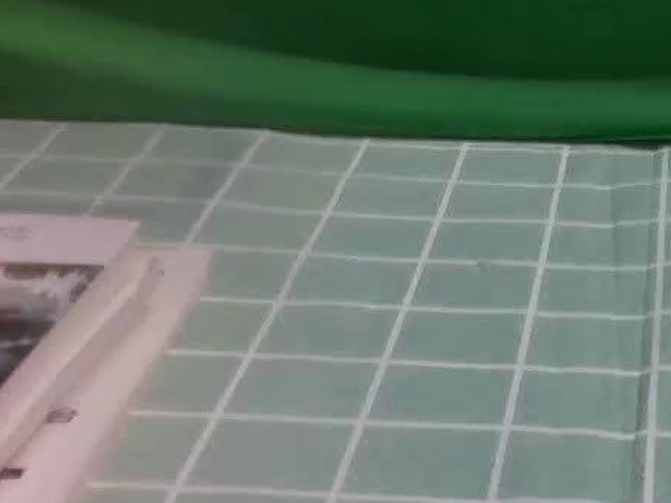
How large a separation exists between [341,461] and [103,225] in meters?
0.143

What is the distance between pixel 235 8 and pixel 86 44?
68mm

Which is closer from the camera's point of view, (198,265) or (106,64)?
(198,265)

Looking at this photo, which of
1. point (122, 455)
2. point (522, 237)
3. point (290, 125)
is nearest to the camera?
point (122, 455)

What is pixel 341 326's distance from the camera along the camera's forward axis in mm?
456

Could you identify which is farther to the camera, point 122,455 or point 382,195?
point 382,195

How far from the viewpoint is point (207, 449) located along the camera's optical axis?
39.9 centimetres

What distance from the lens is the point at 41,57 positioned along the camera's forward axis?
25.61 inches

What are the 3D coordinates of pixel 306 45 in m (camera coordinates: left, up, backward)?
(0.011, 0.092, -0.640)

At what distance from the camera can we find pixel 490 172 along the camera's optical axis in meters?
0.554

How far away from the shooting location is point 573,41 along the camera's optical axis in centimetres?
60.5

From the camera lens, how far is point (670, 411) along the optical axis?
0.397m

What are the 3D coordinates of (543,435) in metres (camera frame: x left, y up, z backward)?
(-0.059, -0.053, -0.392)

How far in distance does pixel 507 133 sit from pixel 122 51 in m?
0.175

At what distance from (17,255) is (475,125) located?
22.3 centimetres

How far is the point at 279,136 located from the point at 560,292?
186 mm

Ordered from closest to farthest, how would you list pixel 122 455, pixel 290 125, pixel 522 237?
pixel 122 455 → pixel 522 237 → pixel 290 125

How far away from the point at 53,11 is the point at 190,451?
12.36 inches

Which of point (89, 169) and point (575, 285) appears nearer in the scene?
point (575, 285)

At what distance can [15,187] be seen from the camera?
1.864 feet

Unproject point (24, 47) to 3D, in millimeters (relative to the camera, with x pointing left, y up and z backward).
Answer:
(132, 88, -652)

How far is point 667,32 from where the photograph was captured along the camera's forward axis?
0.592 m

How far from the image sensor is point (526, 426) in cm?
39.7
